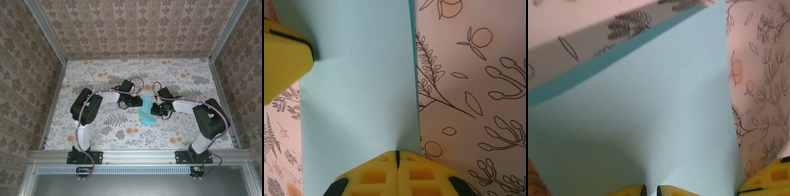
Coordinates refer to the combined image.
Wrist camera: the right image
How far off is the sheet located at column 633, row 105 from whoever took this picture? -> approximately 8.6 cm
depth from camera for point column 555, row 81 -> approximately 6.7 cm
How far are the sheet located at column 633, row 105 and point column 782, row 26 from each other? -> approximately 13.8 cm
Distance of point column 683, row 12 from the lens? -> approximately 10.1 cm
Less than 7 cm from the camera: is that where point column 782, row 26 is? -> no
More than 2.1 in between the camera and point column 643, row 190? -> yes
